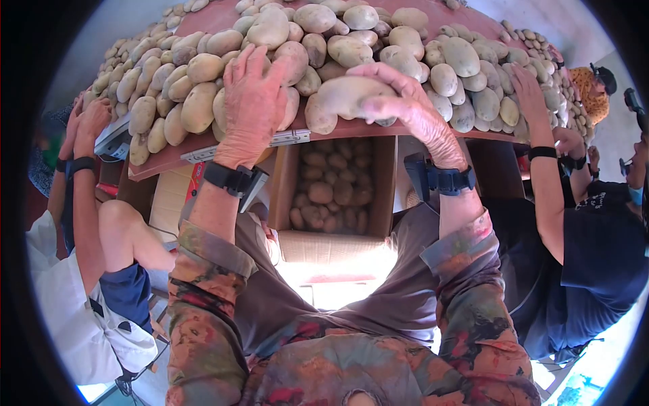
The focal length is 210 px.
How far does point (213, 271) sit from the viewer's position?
7.99 inches

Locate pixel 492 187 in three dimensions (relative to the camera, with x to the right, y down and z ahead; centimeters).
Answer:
(56.2, -8.2, 63.1)

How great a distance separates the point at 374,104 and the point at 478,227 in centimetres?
19.9

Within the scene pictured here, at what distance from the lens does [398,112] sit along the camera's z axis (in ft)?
0.64

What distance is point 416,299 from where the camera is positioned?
0.32 m

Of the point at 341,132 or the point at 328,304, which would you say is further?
the point at 328,304

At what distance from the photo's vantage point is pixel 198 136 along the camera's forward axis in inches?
11.56

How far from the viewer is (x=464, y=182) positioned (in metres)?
0.22

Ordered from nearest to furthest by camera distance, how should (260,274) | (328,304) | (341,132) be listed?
1. (260,274)
2. (341,132)
3. (328,304)

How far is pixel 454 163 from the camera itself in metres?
0.22

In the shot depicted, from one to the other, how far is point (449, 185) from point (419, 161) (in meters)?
0.05

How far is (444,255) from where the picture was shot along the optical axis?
0.26 meters

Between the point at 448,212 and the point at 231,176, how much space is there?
0.27 meters

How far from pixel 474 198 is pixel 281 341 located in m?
0.38

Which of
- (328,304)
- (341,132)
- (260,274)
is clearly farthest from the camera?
(328,304)

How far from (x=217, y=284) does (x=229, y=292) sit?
0.092 feet

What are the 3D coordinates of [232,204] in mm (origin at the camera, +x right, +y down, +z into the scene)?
(-129, -6, 220)

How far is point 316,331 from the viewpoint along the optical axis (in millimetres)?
308

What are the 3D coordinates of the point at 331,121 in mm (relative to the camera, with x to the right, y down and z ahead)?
(-17, -134, 295)

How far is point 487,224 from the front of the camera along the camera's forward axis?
232 mm

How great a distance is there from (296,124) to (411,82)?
0.657 feet
